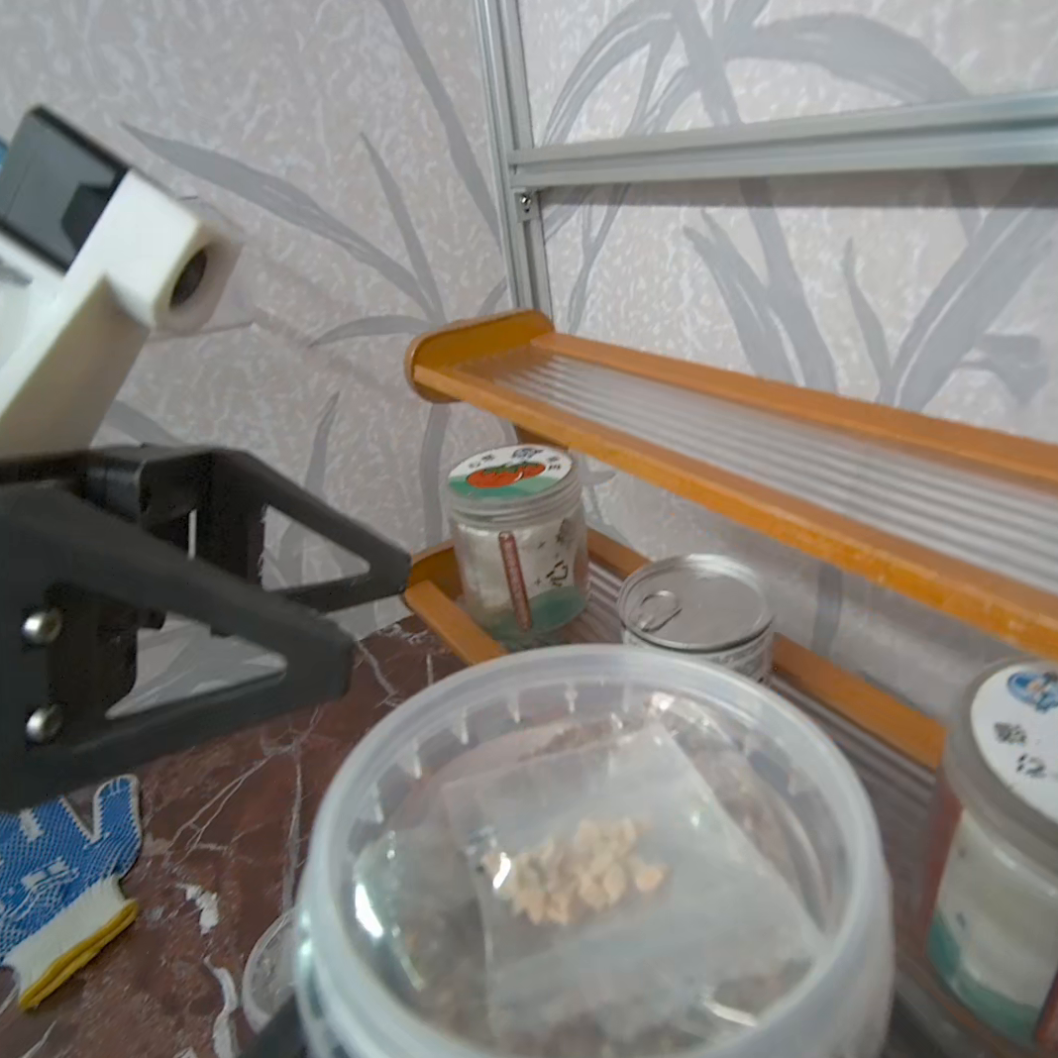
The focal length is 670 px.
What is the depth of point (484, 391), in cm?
35.8
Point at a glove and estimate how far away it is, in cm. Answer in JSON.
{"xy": [27, 904], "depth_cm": 46.8}
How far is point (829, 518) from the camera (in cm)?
21.0
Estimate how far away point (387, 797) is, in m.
0.09
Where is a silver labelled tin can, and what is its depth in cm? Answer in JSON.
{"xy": [693, 603], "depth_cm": 32.1}
